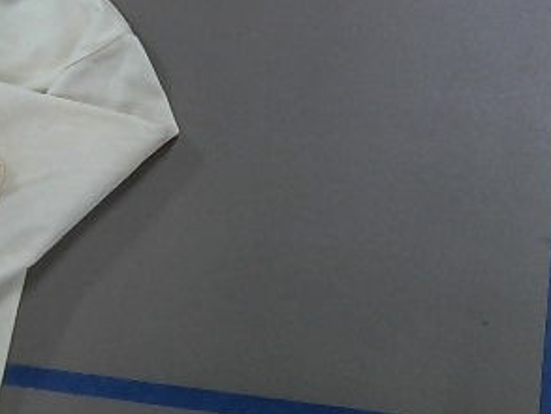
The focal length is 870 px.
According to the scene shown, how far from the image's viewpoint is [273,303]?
42.6cm

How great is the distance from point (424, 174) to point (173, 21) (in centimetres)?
15.8

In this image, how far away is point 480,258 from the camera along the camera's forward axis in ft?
1.37

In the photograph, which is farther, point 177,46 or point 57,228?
point 177,46

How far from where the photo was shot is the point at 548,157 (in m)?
0.42

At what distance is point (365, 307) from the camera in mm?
419

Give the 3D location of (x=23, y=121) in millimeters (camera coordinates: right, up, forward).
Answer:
(-129, 45, 468)

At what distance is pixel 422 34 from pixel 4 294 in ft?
0.81

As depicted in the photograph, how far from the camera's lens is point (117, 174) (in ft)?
1.45

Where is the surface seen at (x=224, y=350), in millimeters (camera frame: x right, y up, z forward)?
(-23, -68, 424)

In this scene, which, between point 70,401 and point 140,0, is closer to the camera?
point 70,401

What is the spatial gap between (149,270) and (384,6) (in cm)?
18.3

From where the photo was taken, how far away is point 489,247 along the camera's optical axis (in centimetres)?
41.8

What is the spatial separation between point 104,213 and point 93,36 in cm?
9.7

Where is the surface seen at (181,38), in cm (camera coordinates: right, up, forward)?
(-5.0, 9.0, 46.9)

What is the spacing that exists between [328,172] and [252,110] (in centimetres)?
5.2

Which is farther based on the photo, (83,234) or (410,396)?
(83,234)

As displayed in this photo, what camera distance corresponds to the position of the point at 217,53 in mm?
464

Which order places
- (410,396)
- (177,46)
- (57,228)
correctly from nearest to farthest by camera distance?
(410,396) < (57,228) < (177,46)

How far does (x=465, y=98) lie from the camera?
17.24 inches

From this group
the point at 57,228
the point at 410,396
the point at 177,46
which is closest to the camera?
the point at 410,396

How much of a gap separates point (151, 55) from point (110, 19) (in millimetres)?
30

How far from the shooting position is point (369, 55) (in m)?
0.45
